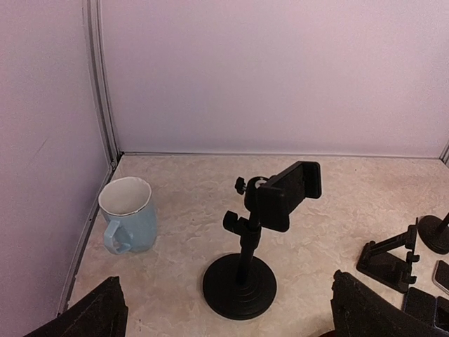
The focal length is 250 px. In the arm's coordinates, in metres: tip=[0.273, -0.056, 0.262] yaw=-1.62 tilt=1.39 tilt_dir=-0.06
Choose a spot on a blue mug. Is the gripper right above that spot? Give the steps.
Blue mug: pixel (125, 200)
Where the gripper would land: below the picture
Error right in the picture ~ -0.149 m
Error up in the picture ~ 0.226 m
Picture right, in the arm's axes = (cos(yaw), sin(yaw)) = (cos(-1.62), sin(-1.62)) = (-0.049, -0.999)
Picture up, in the arm's axes = (-sin(yaw), cos(yaw)) = (0.999, -0.049)
Move = error right * picture right + error up * picture up = -0.149 * (-0.049, -0.999) + 0.226 * (0.999, -0.049) = (0.233, 0.138) m
Target = tip + move = (0.273, -0.056) + (0.233, 0.138) = (0.506, 0.082) m
Length of the move = sqrt(0.233**2 + 0.138**2) = 0.271 m
Lined up (within 0.02 m)? 0.271 >= 0.02, so no
